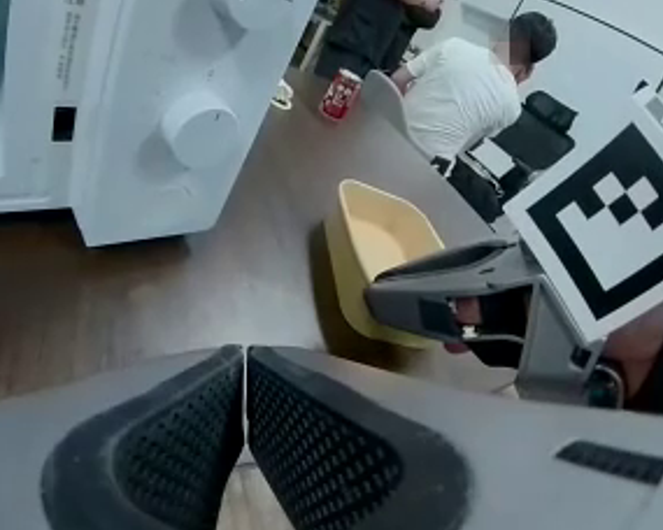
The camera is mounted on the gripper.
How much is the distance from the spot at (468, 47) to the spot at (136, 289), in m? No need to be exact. 1.51 m
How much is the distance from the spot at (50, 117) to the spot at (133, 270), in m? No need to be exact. 0.11 m
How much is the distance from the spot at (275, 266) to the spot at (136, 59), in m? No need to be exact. 0.20 m
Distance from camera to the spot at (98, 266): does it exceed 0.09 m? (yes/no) Yes
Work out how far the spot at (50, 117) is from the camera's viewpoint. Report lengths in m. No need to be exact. 0.13 m
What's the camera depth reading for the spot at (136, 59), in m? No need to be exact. 0.11 m
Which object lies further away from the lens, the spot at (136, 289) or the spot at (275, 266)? The spot at (275, 266)
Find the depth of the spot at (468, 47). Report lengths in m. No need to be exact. 1.23 m
